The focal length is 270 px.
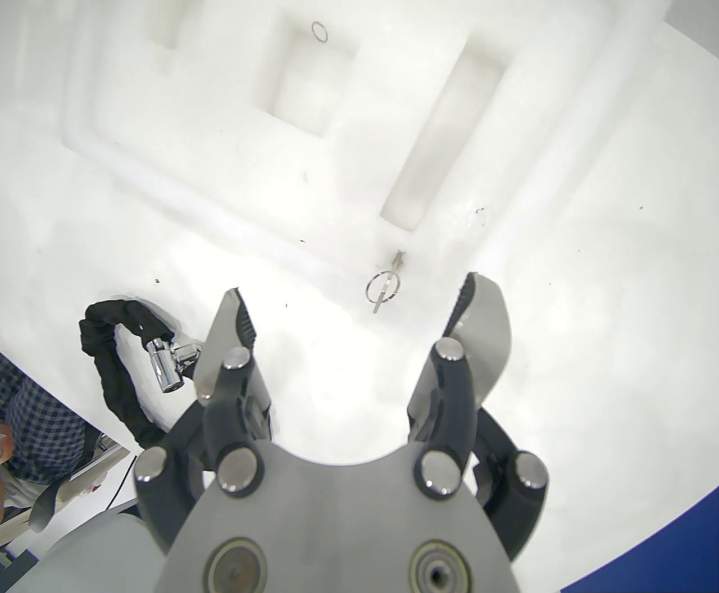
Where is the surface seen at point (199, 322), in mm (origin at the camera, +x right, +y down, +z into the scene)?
(-143, 34, 255)

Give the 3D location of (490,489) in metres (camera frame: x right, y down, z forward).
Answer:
(0.041, 0.059, 0.073)

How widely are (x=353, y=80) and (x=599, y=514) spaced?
41.2cm

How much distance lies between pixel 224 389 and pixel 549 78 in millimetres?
192

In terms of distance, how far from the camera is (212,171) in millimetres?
169

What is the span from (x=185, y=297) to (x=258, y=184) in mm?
148

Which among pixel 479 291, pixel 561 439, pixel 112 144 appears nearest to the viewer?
pixel 479 291

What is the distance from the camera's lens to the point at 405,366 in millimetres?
221

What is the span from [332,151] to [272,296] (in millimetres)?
127

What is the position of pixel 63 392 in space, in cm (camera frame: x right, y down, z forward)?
(-40.9, 15.2, 35.8)

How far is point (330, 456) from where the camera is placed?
27.2cm

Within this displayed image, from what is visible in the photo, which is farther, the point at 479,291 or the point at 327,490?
the point at 479,291

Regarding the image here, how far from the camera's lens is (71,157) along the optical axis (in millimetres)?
231

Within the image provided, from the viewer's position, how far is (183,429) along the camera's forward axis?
81 millimetres

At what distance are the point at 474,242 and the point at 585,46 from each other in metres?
0.104

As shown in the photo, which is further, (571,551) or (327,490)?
(571,551)

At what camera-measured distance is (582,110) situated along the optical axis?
118mm

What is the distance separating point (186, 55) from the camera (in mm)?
154

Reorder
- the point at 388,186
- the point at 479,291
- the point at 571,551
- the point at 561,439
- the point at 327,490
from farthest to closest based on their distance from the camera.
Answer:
the point at 571,551 > the point at 561,439 > the point at 388,186 > the point at 479,291 > the point at 327,490

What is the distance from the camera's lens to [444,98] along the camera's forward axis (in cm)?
13.4

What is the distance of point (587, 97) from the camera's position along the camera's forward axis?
11.6 centimetres

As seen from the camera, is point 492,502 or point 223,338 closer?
point 492,502

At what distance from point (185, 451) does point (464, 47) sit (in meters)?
0.204
